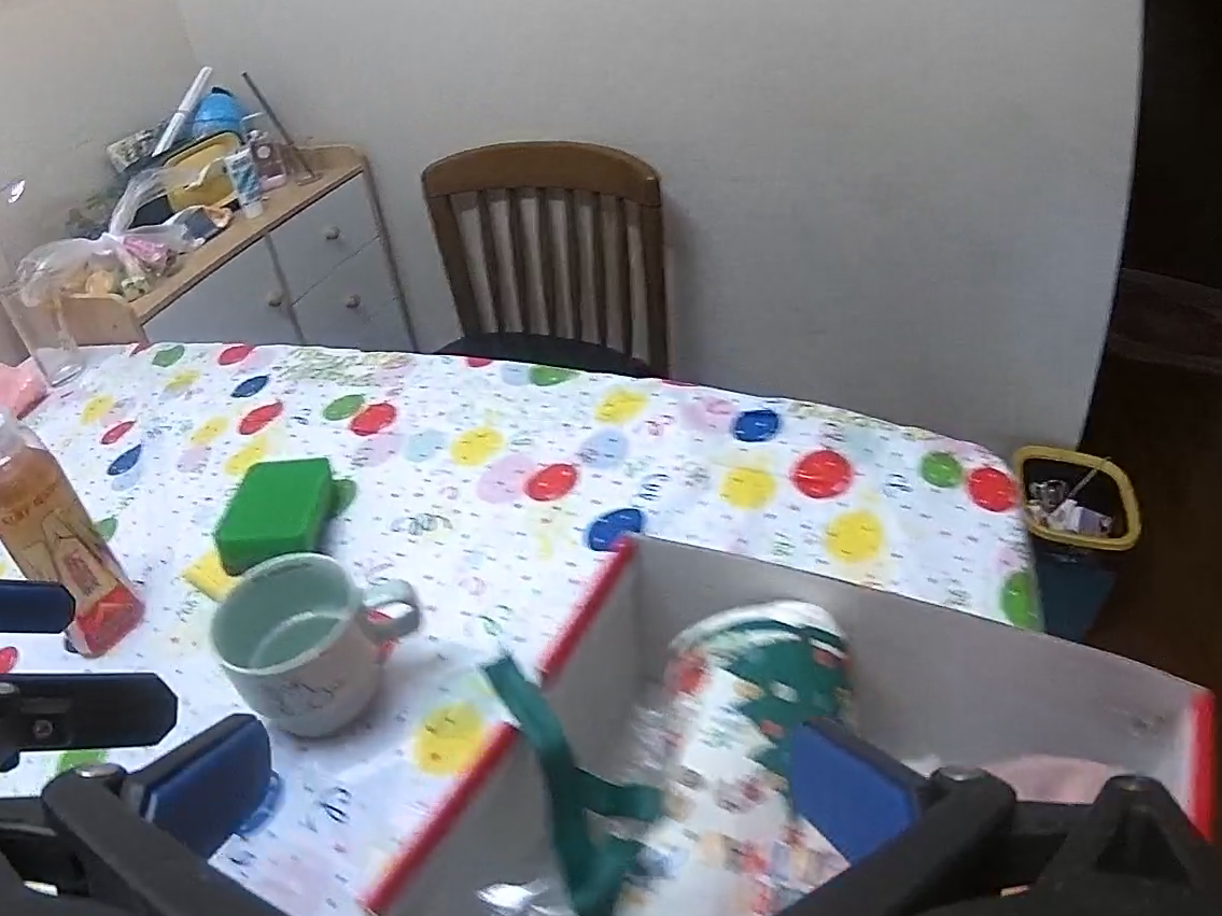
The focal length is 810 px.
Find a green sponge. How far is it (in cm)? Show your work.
Pixel: (283, 499)
Endpoints: (214, 530), (333, 491)
Apparent size = sqrt((333 - 214)^2 + (530 - 491)^2) = 125 px
Actual size: about 9.0 cm
Distance from the camera = focal length * actual size / apparent size = 810 * 9.0 / 125 = 58.3 cm
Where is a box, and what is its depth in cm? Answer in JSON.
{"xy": [959, 689], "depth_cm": 31.8}
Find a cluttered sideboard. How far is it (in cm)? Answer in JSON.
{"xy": [308, 271], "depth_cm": 125.1}
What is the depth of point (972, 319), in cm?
112.1
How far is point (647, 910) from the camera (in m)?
0.25
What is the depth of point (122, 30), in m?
1.10
